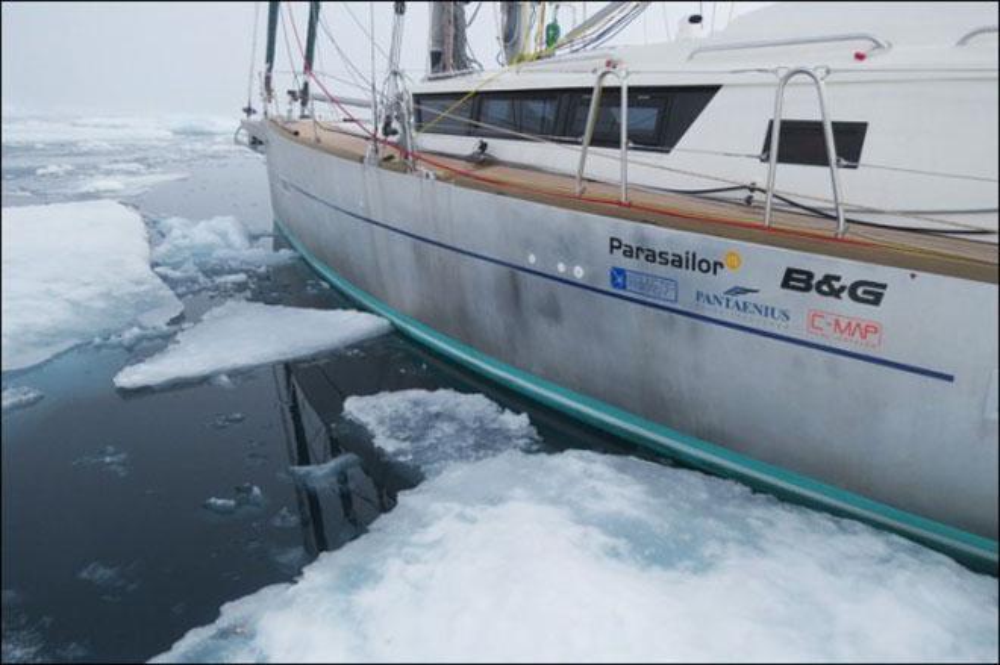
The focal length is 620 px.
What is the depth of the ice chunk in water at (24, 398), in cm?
473.8
